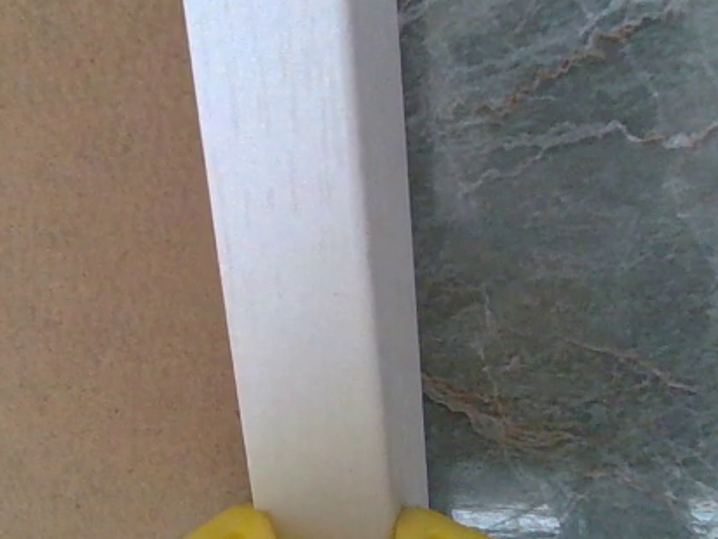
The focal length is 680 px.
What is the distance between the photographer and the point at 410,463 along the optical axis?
0.096 meters

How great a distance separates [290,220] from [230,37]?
2.1 cm

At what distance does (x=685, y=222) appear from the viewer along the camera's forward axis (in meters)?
0.089

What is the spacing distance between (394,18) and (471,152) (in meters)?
0.020

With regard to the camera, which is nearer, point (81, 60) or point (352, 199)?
point (352, 199)

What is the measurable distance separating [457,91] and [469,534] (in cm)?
5.7

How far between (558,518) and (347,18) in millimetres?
79

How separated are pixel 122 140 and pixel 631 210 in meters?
0.076

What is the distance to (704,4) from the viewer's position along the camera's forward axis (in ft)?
0.271

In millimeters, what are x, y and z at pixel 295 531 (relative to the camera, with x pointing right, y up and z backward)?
(-8, -33, -86)

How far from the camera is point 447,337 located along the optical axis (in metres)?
0.101

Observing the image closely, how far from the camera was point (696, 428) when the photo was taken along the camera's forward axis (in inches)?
3.75

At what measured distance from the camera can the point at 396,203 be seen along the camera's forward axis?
9.1 centimetres

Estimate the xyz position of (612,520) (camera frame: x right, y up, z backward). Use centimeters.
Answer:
(3.8, -3.8, -10.2)

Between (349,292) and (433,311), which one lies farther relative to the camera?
(433,311)

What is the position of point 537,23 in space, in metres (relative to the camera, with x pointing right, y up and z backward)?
(0.023, 0.031, -0.088)

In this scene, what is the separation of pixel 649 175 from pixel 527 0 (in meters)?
0.027

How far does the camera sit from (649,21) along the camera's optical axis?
0.084 meters

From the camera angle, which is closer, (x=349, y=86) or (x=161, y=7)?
(x=349, y=86)

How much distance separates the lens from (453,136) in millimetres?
94

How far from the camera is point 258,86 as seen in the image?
77 mm
